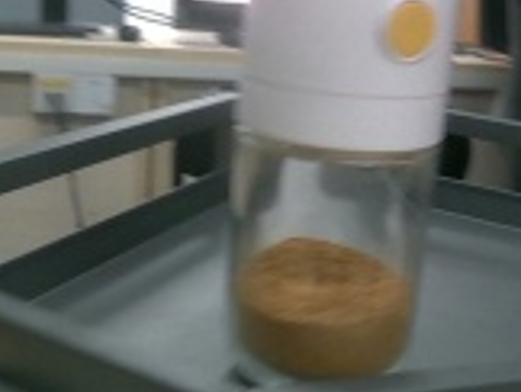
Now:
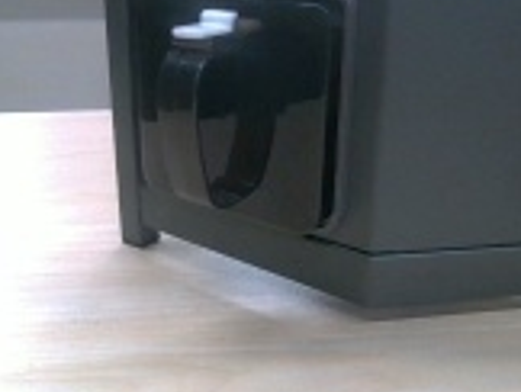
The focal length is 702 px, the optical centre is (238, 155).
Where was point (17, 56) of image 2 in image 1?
out of view
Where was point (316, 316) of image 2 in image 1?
out of view
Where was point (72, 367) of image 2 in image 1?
out of view
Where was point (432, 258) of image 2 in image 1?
out of view
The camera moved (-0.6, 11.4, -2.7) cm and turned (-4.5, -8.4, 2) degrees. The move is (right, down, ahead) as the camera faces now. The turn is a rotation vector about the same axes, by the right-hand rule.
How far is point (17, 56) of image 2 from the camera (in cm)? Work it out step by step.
Same point in image 1: out of view, so can't triangulate
Depth by eye ≈ 153.1 cm
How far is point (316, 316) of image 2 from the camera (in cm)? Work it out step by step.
Same point in image 1: out of view, so can't triangulate
Depth by eye ≈ 24.1 cm
